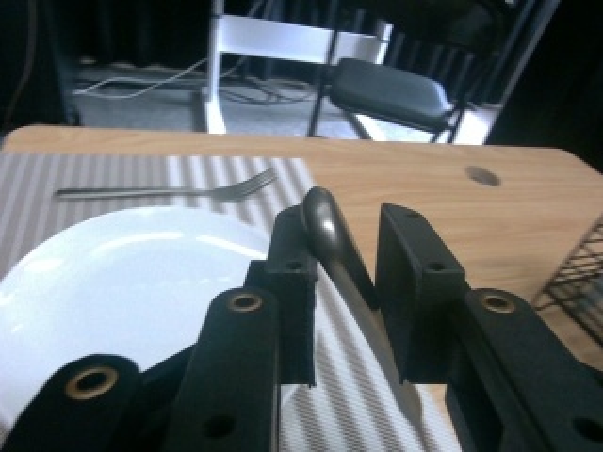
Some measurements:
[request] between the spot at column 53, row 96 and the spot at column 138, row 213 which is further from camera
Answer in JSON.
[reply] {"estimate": "spot at column 53, row 96"}
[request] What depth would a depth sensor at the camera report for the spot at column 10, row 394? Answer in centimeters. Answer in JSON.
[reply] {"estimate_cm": 20.9}
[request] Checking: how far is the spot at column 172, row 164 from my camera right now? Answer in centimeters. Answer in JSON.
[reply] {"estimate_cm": 42.2}
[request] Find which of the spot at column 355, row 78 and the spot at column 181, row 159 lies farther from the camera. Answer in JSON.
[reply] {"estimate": "spot at column 355, row 78"}
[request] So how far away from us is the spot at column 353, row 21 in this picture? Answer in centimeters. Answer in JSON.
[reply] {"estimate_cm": 193.2}
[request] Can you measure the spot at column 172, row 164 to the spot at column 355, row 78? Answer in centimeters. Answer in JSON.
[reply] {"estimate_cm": 93.5}
